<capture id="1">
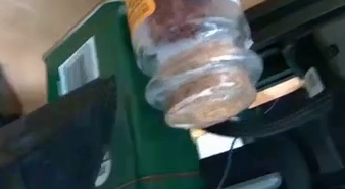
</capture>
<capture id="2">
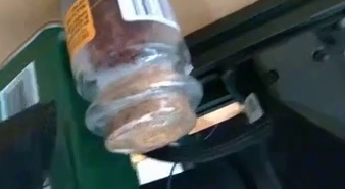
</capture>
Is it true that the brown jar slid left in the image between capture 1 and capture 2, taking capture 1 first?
Yes

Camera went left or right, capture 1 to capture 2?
Right

